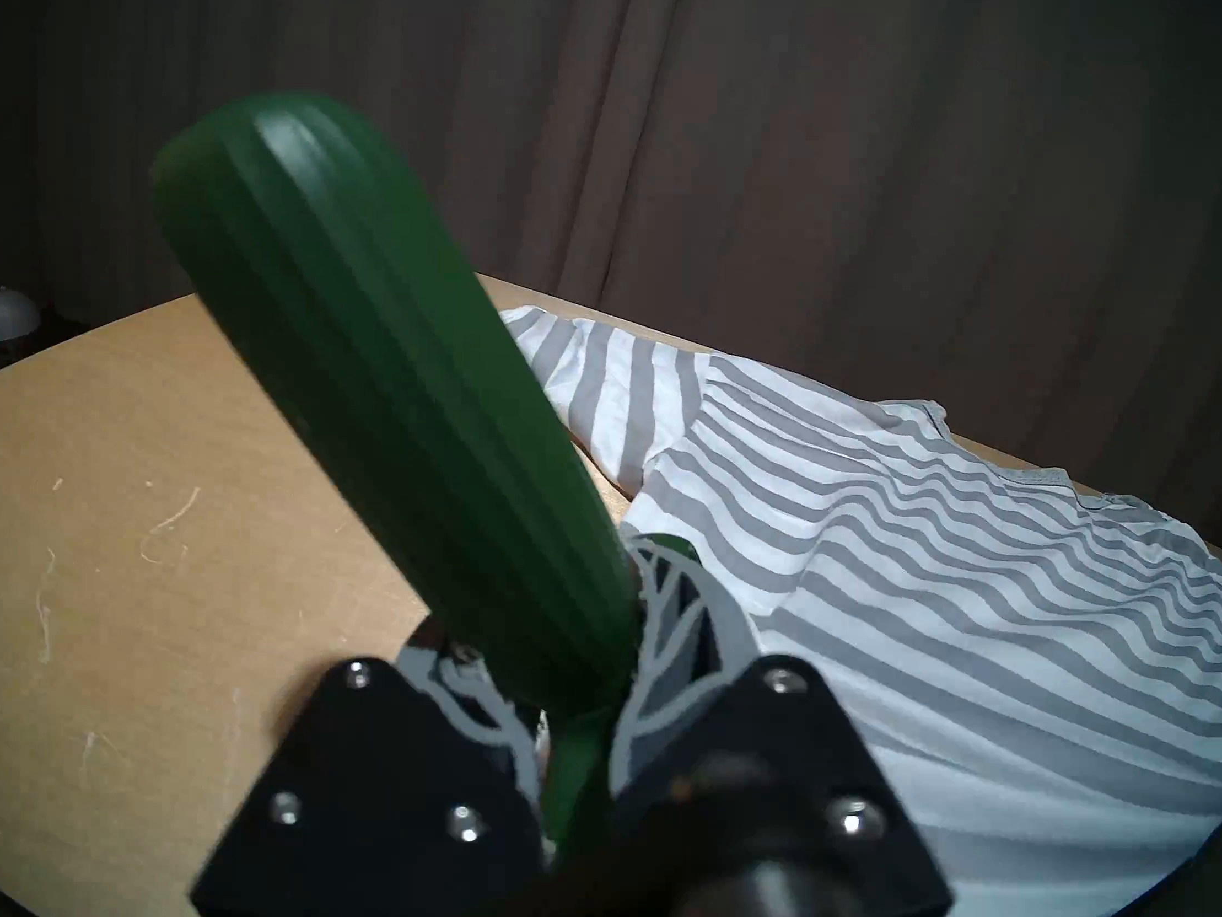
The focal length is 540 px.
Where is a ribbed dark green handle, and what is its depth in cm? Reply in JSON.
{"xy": [321, 257], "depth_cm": 5.4}
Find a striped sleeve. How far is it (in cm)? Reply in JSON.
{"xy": [625, 394], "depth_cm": 28.9}
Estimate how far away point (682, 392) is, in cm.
31.8
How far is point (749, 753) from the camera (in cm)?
6.4
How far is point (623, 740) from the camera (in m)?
0.07
